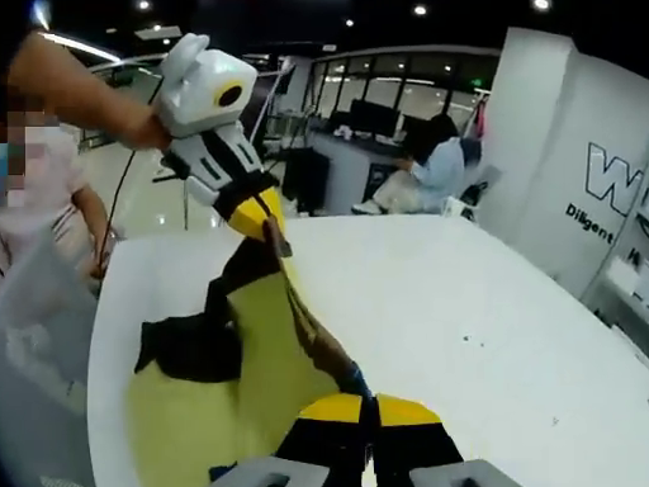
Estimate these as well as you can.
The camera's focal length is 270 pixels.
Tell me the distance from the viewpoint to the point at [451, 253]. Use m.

~0.681 meters

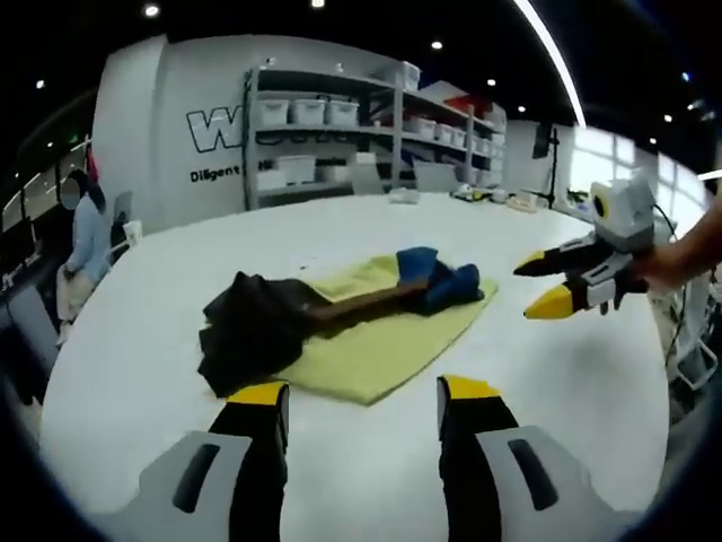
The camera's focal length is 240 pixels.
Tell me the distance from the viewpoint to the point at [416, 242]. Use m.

~0.505 meters

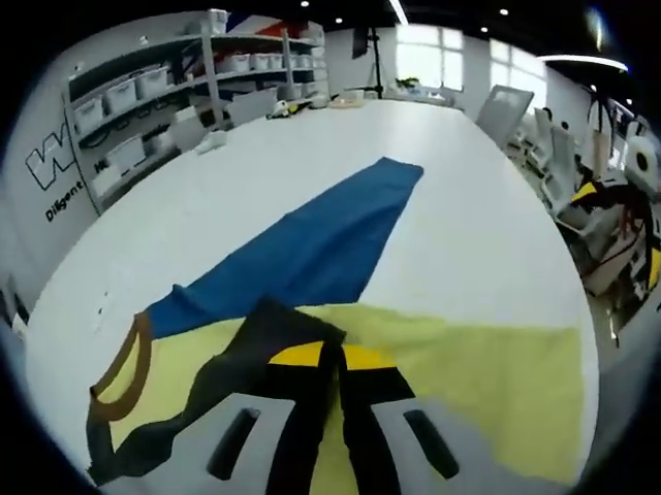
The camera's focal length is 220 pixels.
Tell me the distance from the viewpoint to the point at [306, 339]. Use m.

~0.131 meters

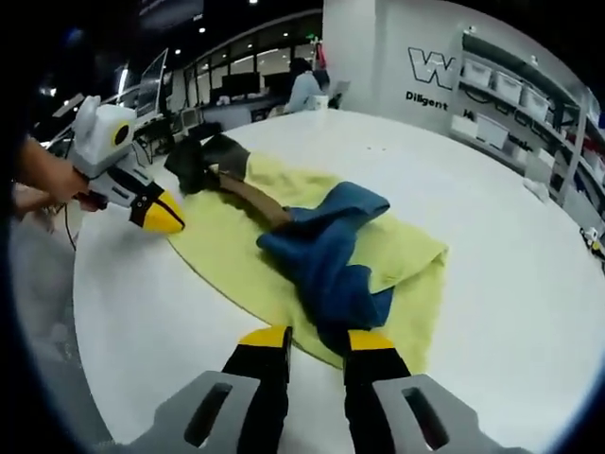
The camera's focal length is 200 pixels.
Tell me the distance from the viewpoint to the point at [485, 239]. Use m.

~0.189 meters

